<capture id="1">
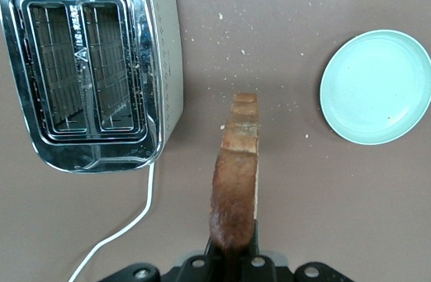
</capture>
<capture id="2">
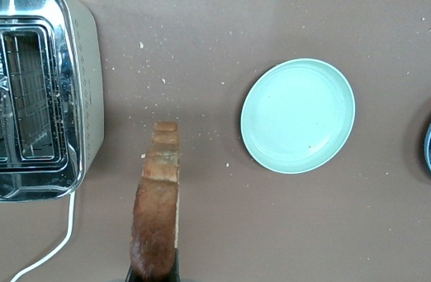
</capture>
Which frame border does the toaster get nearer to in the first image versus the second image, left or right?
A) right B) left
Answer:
A)
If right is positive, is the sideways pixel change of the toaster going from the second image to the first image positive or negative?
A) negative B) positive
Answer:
B)
